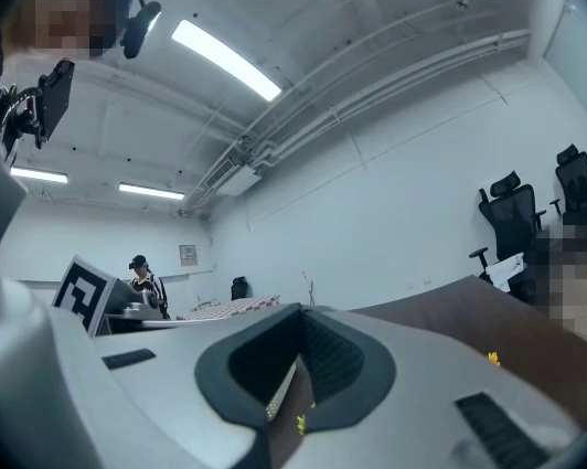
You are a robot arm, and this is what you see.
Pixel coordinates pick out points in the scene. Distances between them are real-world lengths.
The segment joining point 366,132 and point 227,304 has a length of 10.2 feet.
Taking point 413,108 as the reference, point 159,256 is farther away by 5.8 feet.
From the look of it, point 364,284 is 7.0 feet from the camera.
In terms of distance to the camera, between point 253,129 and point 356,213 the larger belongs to point 253,129.
